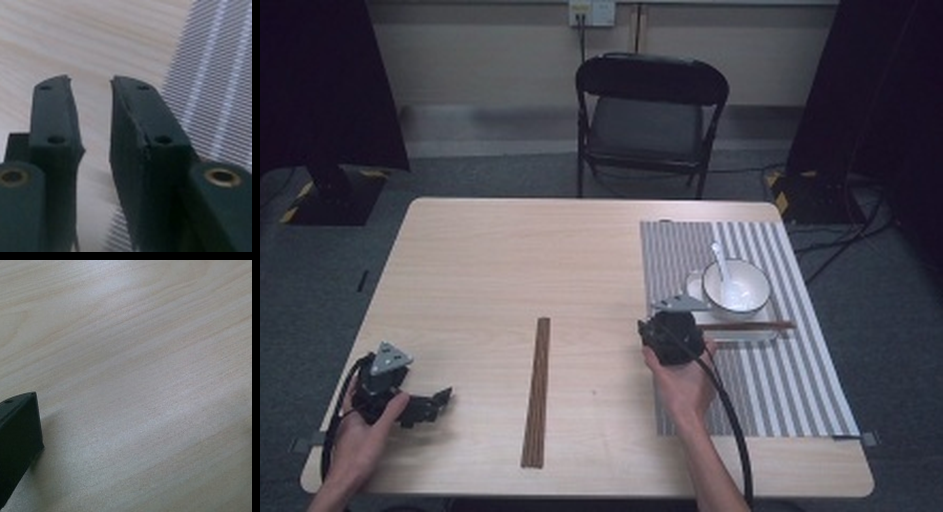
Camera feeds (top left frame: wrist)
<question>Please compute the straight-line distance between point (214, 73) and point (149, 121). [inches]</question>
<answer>Estimated: 3.9 inches.</answer>
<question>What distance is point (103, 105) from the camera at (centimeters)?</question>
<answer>16.3 centimeters from the camera.</answer>
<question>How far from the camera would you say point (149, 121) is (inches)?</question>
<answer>It's about 3.3 inches away.</answer>
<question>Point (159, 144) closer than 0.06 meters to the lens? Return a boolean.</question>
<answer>false</answer>
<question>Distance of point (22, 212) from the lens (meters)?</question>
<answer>Somewhere near 0.061 meters.</answer>
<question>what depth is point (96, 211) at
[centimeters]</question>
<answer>Point (96, 211) sits about 14.3 centimeters away.</answer>
